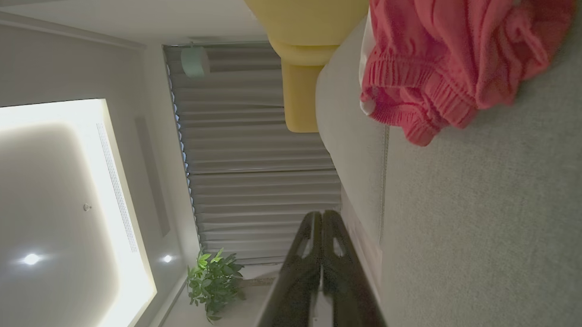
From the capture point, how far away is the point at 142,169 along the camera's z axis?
356.7 cm

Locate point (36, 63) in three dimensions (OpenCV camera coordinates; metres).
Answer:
(-1.804, -0.708, 2.266)

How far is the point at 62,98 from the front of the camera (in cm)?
249.2

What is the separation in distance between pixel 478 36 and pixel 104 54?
3576mm

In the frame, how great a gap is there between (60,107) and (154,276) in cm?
213.4

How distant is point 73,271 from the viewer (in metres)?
2.37

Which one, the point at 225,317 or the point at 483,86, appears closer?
the point at 483,86

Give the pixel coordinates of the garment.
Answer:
(450,48)

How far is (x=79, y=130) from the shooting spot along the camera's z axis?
8.526ft

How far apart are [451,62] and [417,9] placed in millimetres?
32

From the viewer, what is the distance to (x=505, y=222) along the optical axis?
0.495 ft

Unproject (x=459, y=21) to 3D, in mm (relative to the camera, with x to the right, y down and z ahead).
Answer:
(77, -65, 133)

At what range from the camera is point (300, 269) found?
0.242 ft

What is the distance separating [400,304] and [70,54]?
3.17 m

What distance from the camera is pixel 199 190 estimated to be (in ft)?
13.25

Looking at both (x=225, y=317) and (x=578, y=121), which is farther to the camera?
(x=225, y=317)

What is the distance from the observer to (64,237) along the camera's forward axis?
2.33m

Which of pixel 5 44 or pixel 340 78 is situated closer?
pixel 340 78
